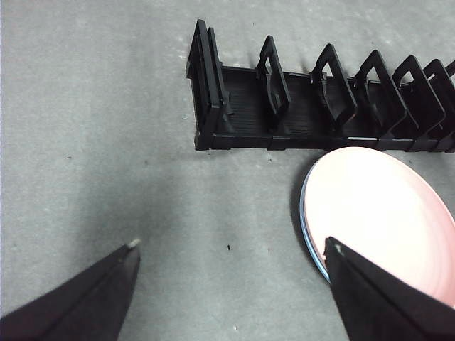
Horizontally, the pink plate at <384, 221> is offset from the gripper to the right.
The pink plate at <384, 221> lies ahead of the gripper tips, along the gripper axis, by 24.1 cm.
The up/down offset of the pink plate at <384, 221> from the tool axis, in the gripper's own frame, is 12.4 cm down.
